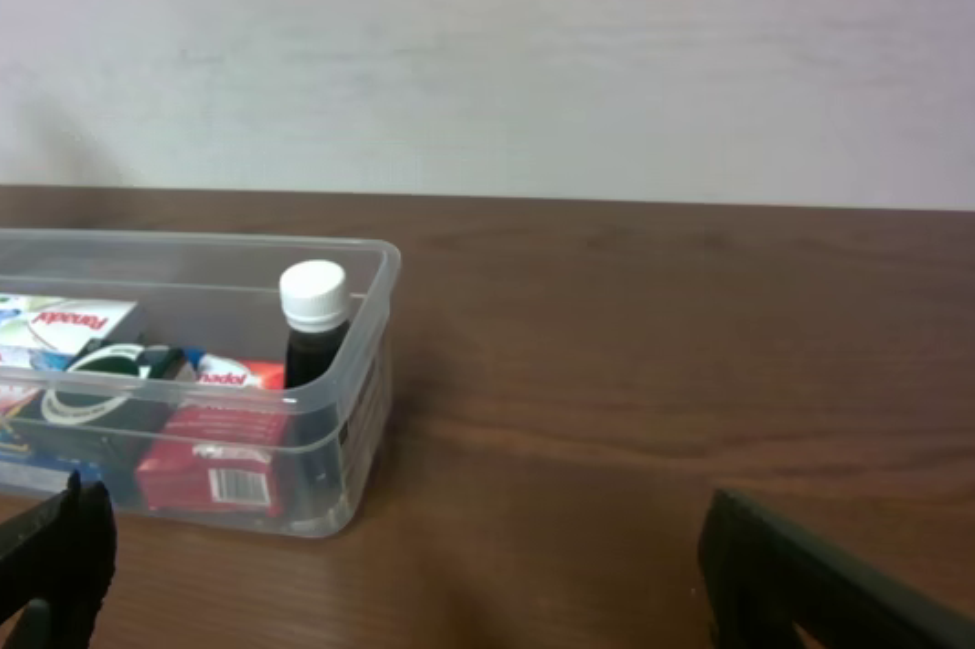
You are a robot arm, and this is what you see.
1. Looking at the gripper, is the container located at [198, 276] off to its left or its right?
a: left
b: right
a: left
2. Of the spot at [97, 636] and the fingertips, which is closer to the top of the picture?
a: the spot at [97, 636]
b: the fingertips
b: the fingertips
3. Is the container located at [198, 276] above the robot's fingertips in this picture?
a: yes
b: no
a: yes
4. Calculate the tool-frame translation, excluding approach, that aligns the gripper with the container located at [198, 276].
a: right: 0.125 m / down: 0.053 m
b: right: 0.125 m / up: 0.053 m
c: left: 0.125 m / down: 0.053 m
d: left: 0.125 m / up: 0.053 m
c: left: 0.125 m / down: 0.053 m
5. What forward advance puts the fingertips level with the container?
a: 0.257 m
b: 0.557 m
a: 0.257 m
